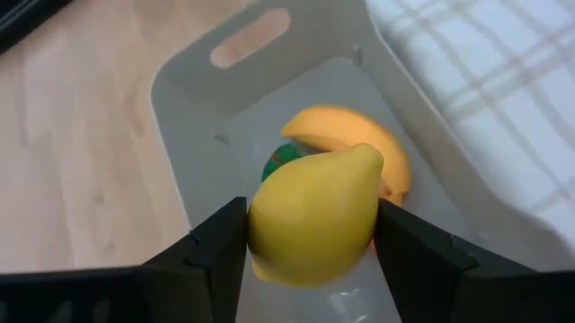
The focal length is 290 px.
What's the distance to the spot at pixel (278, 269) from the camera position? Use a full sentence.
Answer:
Seen from the camera, the spot at pixel (278, 269) lies at a depth of 8.6 cm.
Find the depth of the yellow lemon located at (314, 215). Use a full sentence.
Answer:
The yellow lemon located at (314, 215) appears at a camera distance of 8.1 cm.
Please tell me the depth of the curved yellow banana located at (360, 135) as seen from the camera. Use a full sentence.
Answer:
The photo places the curved yellow banana located at (360, 135) at a depth of 17.3 cm.
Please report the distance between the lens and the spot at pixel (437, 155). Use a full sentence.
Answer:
Along the camera's viewing axis, the spot at pixel (437, 155) is 16.6 cm out.
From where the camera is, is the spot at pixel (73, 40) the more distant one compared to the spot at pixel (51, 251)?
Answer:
yes
